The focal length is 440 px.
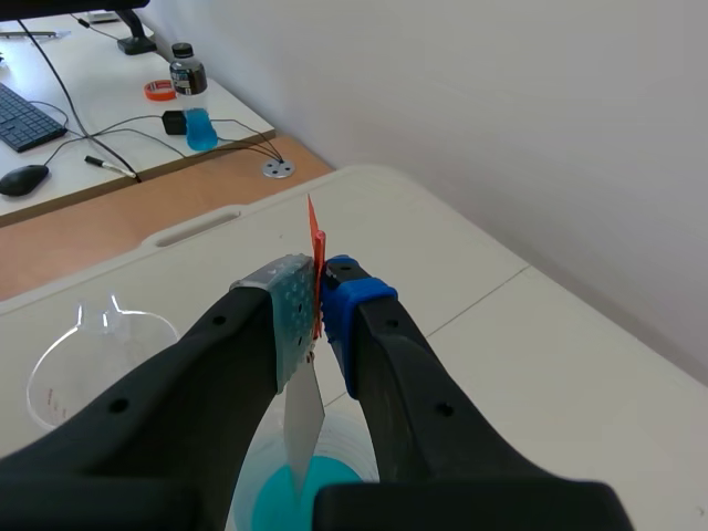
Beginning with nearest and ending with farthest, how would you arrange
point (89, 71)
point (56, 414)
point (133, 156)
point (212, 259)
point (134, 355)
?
point (56, 414) < point (134, 355) < point (212, 259) < point (133, 156) < point (89, 71)

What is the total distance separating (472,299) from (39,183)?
901mm

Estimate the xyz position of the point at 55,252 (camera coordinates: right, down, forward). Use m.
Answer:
(-0.540, -0.018, 0.759)

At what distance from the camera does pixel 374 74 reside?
0.752 m

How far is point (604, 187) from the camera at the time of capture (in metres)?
0.523

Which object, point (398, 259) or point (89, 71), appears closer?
point (398, 259)

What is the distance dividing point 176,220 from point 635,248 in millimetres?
765

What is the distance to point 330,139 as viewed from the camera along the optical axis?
37.33 inches

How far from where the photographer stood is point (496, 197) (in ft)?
2.160

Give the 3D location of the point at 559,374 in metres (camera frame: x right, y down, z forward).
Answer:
(0.179, 0.101, 0.387)

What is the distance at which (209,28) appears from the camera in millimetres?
1165

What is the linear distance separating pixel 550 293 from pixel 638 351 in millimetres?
96

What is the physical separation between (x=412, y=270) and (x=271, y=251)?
0.156 metres

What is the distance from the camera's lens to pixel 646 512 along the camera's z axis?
31.1cm

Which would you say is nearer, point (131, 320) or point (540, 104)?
point (131, 320)

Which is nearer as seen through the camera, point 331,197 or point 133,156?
point 331,197

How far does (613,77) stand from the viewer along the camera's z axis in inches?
18.26

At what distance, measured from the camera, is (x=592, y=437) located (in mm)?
348

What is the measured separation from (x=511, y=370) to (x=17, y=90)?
1.413m

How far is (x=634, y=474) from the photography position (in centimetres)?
32.9

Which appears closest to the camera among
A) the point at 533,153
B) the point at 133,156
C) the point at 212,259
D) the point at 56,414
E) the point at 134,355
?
the point at 56,414

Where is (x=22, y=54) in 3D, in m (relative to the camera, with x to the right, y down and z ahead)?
(-1.027, -0.633, 1.299)

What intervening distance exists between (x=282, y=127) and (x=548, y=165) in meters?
0.713
